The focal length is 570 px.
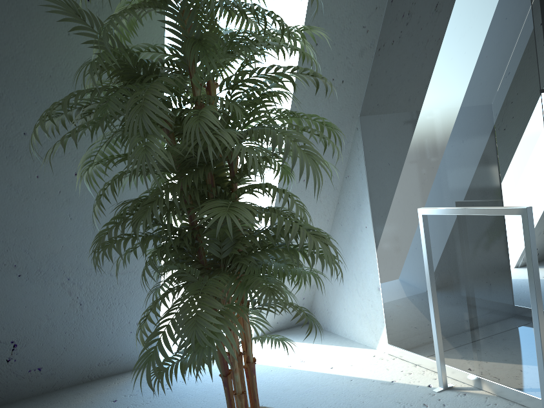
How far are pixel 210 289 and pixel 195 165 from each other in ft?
1.45

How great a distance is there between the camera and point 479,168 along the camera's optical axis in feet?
7.88

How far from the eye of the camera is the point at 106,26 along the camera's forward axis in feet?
5.32

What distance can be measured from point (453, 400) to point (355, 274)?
1096mm

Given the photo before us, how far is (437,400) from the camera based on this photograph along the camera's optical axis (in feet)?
8.32

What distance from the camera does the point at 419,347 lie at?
2975mm

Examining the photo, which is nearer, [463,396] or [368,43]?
[463,396]

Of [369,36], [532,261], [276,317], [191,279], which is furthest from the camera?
[276,317]

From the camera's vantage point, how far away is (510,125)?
7.29ft

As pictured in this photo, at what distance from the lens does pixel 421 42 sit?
2.63 meters

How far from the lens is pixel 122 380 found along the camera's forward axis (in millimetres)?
3489

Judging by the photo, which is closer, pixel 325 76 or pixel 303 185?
pixel 325 76

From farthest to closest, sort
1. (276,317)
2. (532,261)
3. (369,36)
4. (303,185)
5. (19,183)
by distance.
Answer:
1. (276,317)
2. (303,185)
3. (369,36)
4. (19,183)
5. (532,261)

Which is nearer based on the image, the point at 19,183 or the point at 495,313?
the point at 495,313

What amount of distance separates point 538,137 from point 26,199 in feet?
7.20

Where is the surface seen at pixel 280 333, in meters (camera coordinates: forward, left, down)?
(4.02, -0.06, 0.91)

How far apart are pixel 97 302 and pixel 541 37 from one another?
2.90 m

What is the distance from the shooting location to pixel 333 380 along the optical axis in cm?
297

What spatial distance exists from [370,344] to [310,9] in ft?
6.40

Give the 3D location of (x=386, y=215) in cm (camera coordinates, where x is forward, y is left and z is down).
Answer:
(308, -62, 6)

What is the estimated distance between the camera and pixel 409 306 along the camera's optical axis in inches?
118

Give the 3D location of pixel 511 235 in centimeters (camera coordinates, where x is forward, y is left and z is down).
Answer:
(229, -98, 13)

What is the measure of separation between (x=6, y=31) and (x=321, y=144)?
1.64 meters
